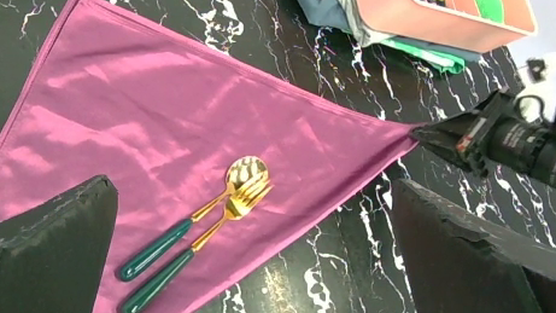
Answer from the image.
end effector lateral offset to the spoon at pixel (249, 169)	left: 1.4 cm
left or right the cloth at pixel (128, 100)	left
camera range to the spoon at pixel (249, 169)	50.1 cm
